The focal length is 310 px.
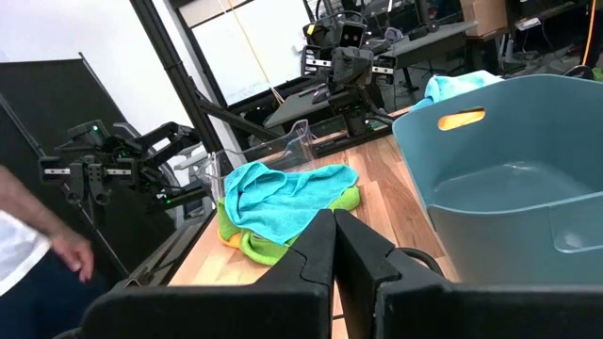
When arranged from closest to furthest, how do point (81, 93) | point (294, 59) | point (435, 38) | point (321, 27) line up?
1. point (321, 27)
2. point (435, 38)
3. point (81, 93)
4. point (294, 59)

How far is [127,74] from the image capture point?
90.62 inches

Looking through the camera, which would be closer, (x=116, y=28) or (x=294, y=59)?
(x=116, y=28)

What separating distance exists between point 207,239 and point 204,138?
0.287 meters

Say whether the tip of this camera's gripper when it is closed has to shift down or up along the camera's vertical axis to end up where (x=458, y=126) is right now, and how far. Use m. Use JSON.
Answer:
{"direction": "up", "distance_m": 0.078}

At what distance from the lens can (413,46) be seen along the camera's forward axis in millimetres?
1032

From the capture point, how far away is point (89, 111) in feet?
6.600

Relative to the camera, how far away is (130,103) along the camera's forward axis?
2323 mm

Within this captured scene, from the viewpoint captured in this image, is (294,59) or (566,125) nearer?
(566,125)

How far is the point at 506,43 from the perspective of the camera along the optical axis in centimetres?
233.9

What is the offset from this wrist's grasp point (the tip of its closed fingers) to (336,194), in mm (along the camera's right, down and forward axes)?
(36, 21, 397)

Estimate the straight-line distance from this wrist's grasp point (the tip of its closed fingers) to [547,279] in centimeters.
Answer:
17.3

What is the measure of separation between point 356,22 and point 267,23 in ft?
9.279

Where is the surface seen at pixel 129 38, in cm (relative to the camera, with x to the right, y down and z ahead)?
(-135.1, -99.9, 229.8)

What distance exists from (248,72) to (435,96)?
3088 millimetres

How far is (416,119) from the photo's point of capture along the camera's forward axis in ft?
1.367

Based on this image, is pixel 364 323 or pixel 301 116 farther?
pixel 301 116

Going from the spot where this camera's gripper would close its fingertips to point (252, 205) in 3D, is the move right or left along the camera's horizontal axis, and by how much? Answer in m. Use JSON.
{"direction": "left", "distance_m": 0.103}

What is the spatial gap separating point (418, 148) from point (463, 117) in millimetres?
71

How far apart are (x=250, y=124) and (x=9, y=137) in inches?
65.66

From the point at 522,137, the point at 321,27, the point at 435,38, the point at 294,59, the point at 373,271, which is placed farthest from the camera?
the point at 294,59

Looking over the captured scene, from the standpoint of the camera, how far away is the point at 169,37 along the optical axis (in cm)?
67.4

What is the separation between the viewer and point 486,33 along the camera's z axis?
2.181m

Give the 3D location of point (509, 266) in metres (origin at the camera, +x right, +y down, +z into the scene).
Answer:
(0.130, 0.062, 0.197)

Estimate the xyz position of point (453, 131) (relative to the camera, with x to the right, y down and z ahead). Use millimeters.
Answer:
(198, -53, 418)

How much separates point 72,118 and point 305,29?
1956mm

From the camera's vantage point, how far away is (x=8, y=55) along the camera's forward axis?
6.003ft
